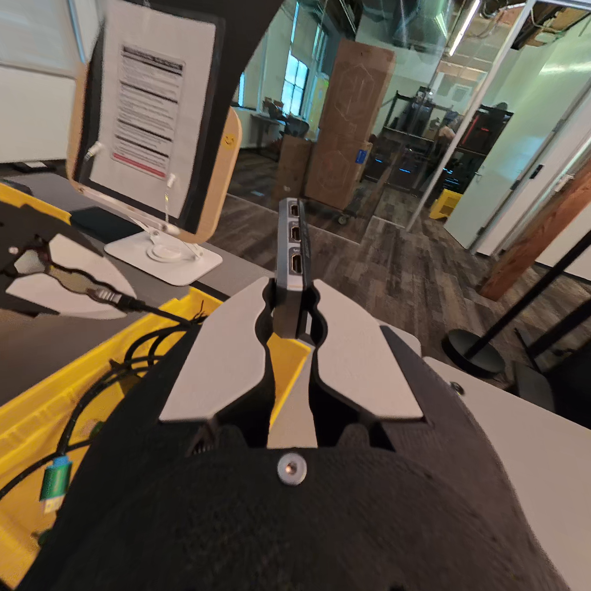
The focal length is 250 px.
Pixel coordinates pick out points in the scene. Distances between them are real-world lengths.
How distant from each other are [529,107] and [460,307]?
10.240ft

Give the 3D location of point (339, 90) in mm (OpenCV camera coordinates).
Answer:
(441, -2033, 2461)

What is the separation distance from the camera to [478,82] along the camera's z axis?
3.457m

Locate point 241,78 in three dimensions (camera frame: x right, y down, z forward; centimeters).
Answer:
(-100.4, -406.0, 463.6)

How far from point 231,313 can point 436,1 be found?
20.370 ft

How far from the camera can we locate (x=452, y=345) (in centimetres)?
166.5

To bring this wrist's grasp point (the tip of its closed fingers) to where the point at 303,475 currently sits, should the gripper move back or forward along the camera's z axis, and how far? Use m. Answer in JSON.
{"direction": "back", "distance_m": 0.095}

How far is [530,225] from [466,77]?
3387mm

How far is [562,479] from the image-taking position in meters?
0.432

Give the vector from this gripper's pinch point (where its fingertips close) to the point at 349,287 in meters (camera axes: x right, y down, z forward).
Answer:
(0.452, -0.061, 1.923)

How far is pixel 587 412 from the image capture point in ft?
2.450

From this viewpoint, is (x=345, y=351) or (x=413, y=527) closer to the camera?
(x=413, y=527)

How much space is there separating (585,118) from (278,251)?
4.271 m

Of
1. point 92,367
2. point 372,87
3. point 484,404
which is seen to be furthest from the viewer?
point 372,87

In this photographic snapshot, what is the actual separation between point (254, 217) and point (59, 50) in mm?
2295

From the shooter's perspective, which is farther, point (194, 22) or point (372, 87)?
point (372, 87)

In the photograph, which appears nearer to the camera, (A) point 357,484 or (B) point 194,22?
(A) point 357,484

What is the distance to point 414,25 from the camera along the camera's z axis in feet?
14.728

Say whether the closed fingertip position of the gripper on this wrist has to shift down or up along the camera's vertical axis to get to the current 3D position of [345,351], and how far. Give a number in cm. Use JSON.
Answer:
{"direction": "down", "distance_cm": 2.6}

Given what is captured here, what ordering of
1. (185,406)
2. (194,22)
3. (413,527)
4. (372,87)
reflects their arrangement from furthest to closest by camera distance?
(372,87)
(194,22)
(185,406)
(413,527)

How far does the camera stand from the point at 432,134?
389.3 centimetres

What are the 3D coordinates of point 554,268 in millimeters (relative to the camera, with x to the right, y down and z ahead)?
(1360, -142, 1304)

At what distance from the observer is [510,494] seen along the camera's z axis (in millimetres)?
50

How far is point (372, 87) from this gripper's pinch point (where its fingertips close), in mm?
3065

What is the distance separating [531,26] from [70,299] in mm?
6254

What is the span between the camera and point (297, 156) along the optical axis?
305.6cm

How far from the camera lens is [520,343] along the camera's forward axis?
201.1 centimetres
